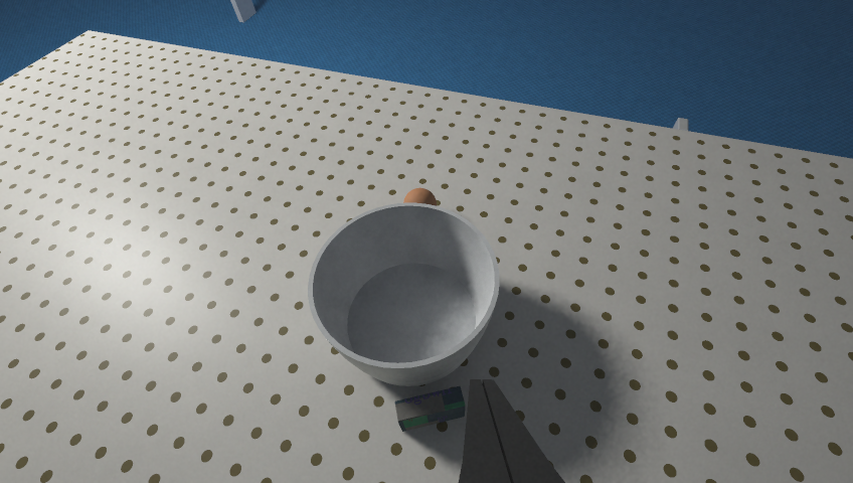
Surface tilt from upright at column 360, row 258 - 10°
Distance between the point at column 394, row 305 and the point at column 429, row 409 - 5 inches
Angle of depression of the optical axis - 53°
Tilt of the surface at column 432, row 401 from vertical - 90°
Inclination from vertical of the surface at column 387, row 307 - 90°
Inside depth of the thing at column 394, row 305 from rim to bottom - 4 inches
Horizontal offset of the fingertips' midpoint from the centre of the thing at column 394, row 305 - 6 inches
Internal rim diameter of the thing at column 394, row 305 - 7 inches
